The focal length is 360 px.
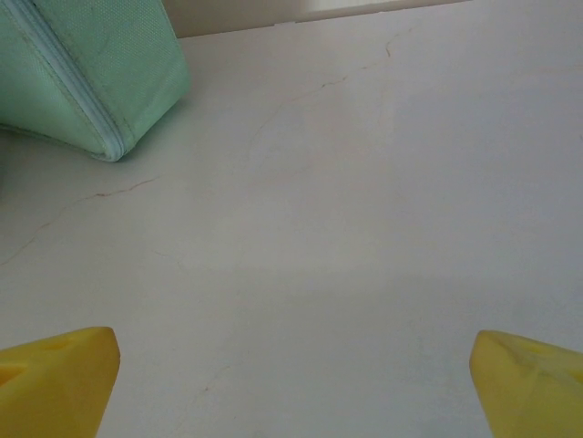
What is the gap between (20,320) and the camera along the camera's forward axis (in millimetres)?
197

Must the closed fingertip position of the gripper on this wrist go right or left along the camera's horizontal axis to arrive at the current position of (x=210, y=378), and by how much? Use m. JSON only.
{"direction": "left", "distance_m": 0.037}

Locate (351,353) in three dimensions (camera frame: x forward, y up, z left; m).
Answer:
(0.156, -0.059, -0.027)

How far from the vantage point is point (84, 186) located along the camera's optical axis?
26.0 centimetres

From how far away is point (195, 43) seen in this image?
381 millimetres

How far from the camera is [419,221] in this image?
0.192 metres

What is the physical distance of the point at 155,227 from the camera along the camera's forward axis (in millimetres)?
223

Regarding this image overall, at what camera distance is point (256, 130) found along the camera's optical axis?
267 millimetres

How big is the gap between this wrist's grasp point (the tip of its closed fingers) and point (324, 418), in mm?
68

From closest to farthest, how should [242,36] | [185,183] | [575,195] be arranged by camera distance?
[575,195], [185,183], [242,36]

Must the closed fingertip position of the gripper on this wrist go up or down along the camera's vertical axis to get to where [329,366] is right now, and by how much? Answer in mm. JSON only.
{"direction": "down", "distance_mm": 30}

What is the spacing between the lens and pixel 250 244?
202 mm

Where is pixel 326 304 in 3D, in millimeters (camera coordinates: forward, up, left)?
(172, -41, -18)

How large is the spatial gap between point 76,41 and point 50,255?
0.420 feet

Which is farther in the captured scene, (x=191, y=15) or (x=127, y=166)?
(x=191, y=15)

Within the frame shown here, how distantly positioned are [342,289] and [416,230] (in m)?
0.052

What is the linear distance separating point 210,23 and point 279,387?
37.2 centimetres

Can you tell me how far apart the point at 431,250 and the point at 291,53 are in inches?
9.43

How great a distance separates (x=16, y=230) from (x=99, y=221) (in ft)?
0.208

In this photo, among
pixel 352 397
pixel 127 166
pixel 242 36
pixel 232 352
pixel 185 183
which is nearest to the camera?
pixel 352 397

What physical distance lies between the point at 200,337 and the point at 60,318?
0.085 metres

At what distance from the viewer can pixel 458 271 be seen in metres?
0.171

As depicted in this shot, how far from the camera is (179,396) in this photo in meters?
0.157

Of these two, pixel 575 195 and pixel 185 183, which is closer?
pixel 575 195

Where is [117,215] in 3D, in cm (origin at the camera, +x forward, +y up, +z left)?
(23.6, 0.2, 11.4)

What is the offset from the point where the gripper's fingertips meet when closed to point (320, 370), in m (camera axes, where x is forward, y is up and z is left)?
(0.060, -0.032, -0.012)

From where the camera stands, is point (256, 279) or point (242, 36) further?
point (242, 36)
